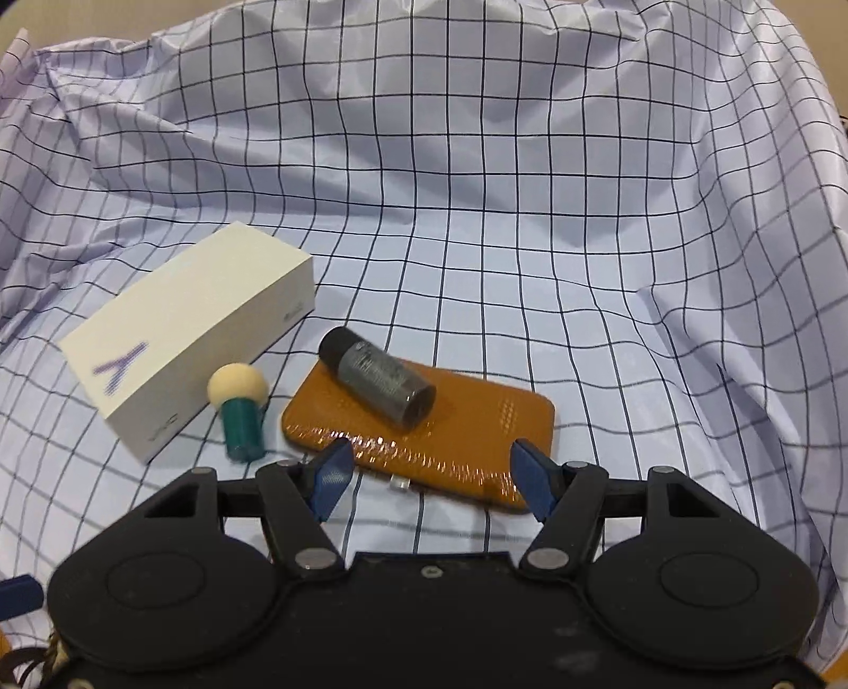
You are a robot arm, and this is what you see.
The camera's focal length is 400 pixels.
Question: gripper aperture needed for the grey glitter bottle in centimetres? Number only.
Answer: 3.0

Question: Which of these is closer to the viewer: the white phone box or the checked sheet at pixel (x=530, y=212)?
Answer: white phone box

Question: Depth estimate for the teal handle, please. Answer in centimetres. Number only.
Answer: 20.9

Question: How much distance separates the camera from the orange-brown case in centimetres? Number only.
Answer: 22.1

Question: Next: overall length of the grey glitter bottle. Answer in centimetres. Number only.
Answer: 7.3

